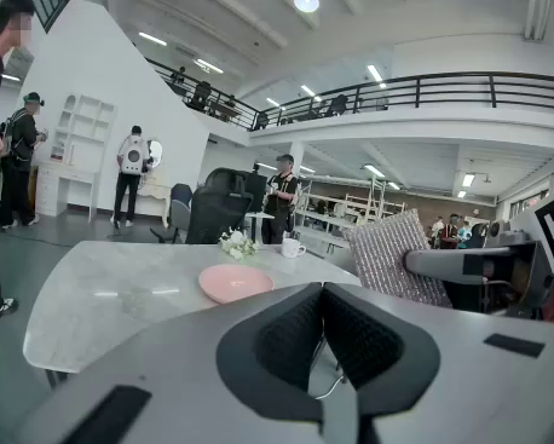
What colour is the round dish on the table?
The round dish is pink.
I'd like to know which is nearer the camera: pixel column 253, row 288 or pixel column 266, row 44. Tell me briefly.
I'd say pixel column 253, row 288.
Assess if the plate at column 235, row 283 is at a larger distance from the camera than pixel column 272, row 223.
No.
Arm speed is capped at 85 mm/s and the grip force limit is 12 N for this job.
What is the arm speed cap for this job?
The arm speed cap is 85 mm/s.
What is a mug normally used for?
A mug is normally used for drinking hot drinks such as coffee or tea.
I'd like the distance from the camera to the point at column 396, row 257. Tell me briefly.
That's 16.7 centimeters.
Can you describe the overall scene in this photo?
The photo shows a large indoor workspace with white walls, ceiling lights and a railed upper level. A table with a few items on it stands just beyond the dark gripper in the foreground. Several people are standing around the room among furniture and equipment.
